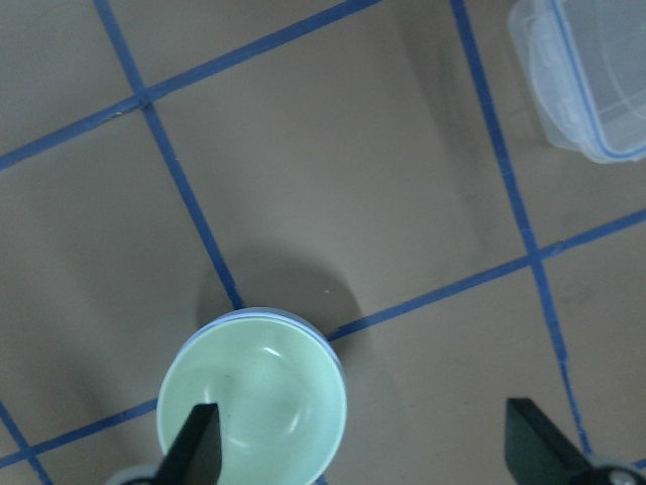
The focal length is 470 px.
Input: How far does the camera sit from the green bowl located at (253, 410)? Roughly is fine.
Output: 16 inches
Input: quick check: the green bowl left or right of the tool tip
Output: Left
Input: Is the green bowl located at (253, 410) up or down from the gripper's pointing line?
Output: Down
